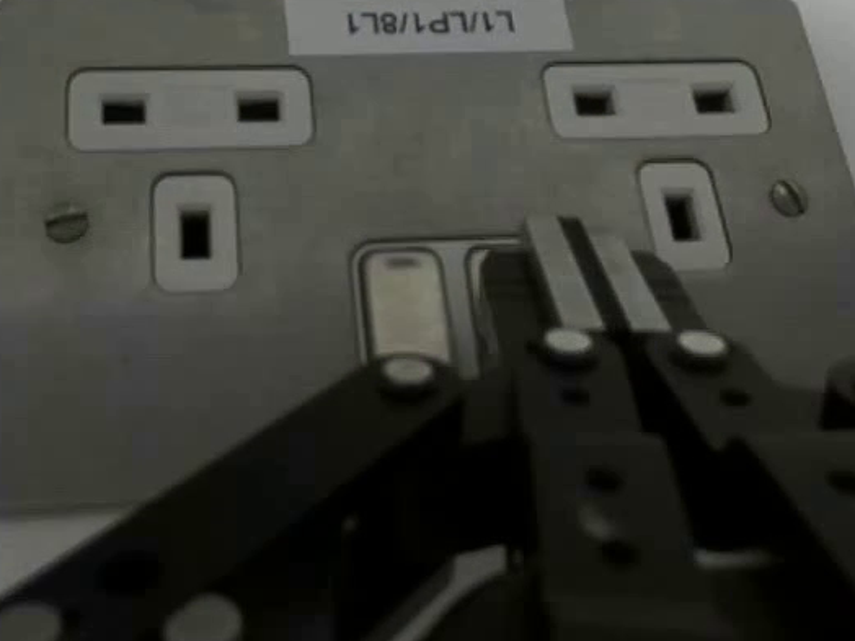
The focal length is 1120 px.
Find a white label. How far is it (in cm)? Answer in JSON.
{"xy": [341, 25], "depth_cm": 19.7}
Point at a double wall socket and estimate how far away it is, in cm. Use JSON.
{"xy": [261, 152], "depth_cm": 18.5}
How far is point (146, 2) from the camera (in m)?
0.20
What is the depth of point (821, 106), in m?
0.20
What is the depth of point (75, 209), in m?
0.18
